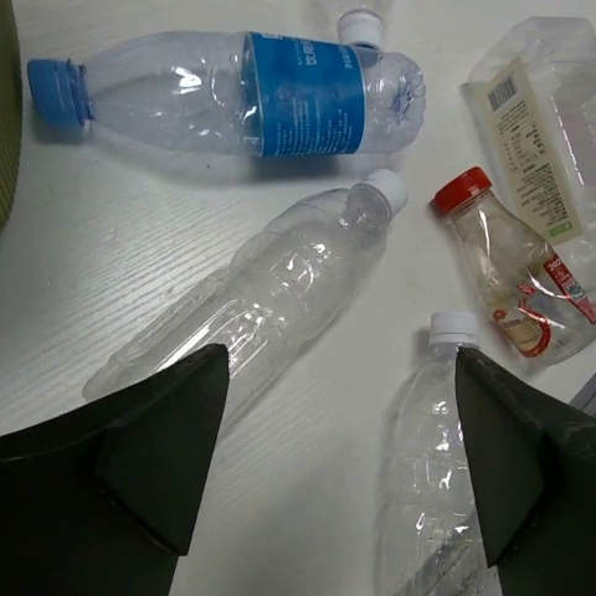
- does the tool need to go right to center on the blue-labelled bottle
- No.
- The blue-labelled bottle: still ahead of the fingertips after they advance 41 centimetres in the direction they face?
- No.
